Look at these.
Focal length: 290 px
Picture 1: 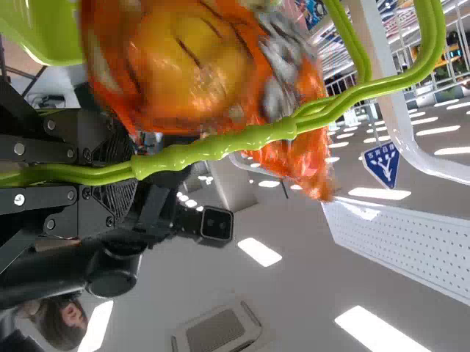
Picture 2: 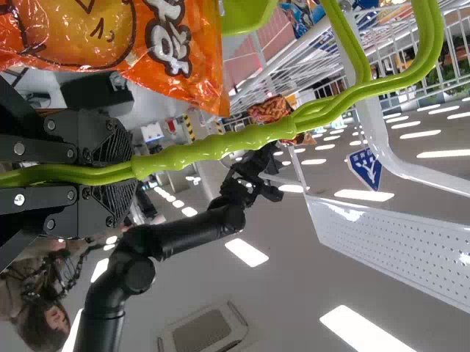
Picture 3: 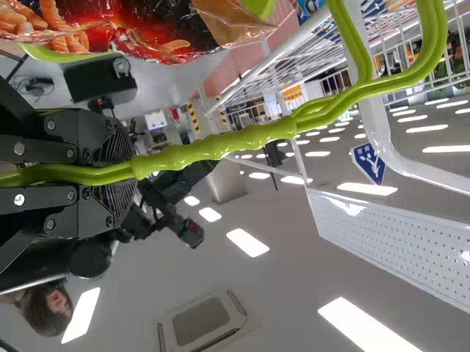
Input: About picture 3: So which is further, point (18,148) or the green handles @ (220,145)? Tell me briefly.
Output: I think the green handles @ (220,145).
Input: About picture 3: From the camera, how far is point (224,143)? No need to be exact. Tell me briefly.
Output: The depth is 0.15 m.
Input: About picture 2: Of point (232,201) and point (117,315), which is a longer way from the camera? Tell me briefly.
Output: The farther one is point (232,201).
